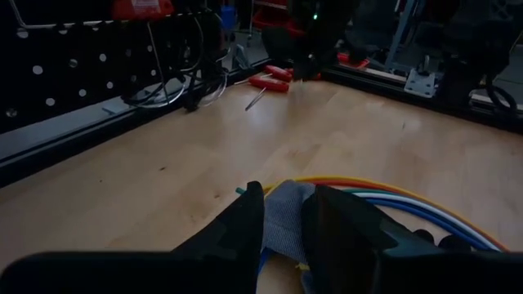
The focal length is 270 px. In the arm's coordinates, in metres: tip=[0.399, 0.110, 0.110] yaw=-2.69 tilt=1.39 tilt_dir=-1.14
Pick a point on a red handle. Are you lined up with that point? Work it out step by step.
Red handle: pixel (274, 85)
Going straight down, the gripper lands: below the picture
Offset right in the picture ≈ 0.019 m
Offset up in the picture ≈ 0.396 m
Picture right, in the arm's axes = (cos(yaw), sin(yaw)) = (cos(-2.69), sin(-2.69)) = (-0.900, -0.436)
Picture up, in the arm's axes = (-sin(yaw), cos(yaw)) = (0.436, -0.900)
Move = offset right × picture right + offset up × picture up = 0.019 × (-0.900, -0.436) + 0.396 × (0.436, -0.900) = (0.156, -0.365) m
Target = tip + move = (0.399, 0.110) + (0.156, -0.365) = (0.555, -0.255) m
Distance to move = √(0.156² + (-0.365)²) = 0.397 m
Lined up (within 0.02 m)? 0.397 ≥ 0.02, so no
